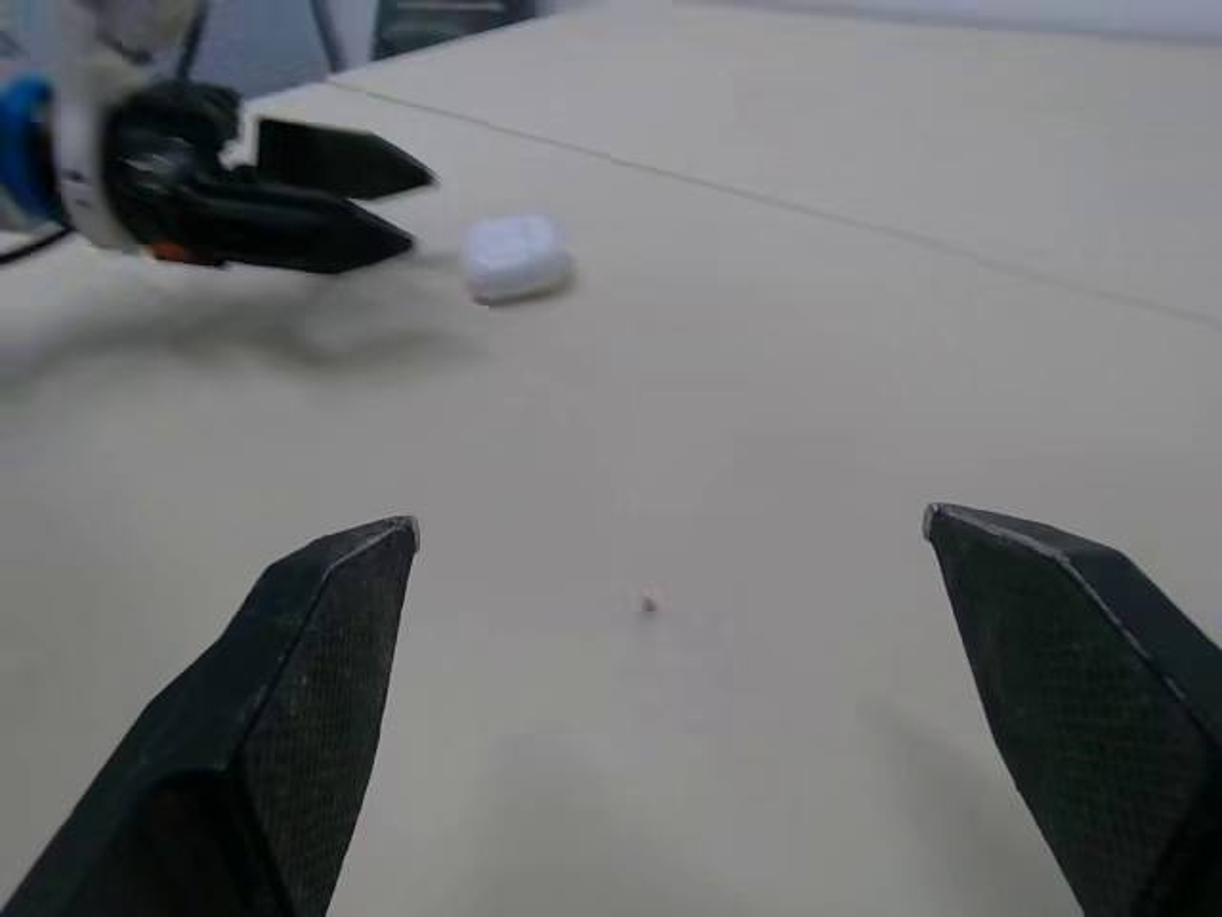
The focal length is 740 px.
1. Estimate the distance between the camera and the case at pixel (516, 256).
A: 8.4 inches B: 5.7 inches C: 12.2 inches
C
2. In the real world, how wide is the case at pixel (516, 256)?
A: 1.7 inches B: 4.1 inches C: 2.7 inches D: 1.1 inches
A
